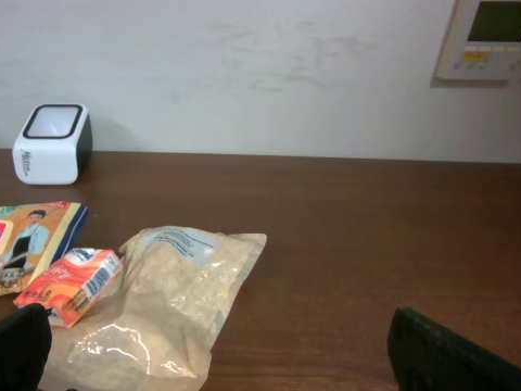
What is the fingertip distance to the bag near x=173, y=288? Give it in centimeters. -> 22.1 centimetres
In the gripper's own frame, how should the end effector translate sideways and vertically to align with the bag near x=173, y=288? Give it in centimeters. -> left 4.1 centimetres and down 13.1 centimetres
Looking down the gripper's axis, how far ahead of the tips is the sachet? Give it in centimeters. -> 15.2 centimetres
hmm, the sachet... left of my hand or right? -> left
